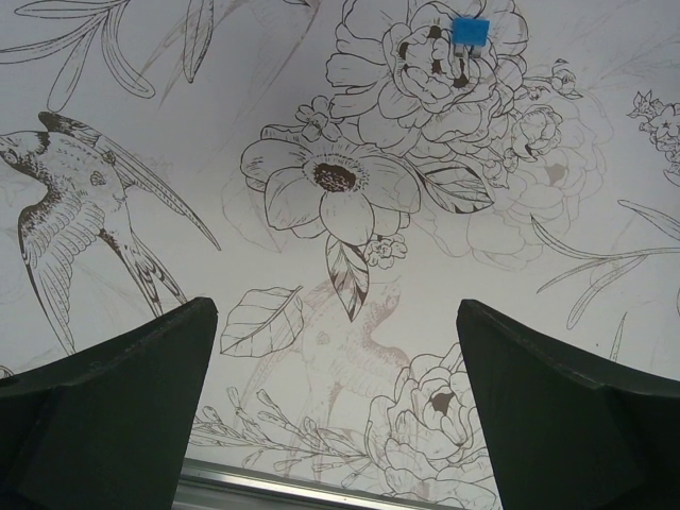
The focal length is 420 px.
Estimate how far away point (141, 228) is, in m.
0.222
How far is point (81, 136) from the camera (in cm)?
21.1
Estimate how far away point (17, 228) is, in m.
0.216
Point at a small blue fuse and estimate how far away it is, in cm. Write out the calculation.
Pixel: (471, 31)
Edges: (453, 35), (486, 38)
Span in the image = √((486 - 453)² + (38 - 35)²) = 33 px
True span ≈ 1.8 cm
Depth = focal length × true span / span in the image = 420 × 1.8 / 33 = 22.9 cm
